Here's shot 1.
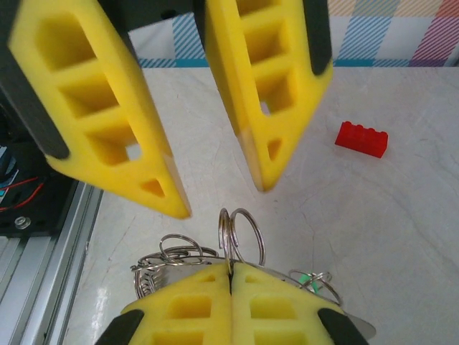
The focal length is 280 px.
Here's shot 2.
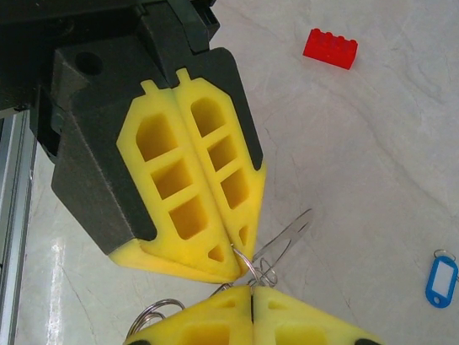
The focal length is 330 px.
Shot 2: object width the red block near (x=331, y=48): 0.03 meters
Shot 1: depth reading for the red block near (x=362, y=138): 0.38 meters
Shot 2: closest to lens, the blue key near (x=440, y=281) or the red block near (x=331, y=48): the blue key
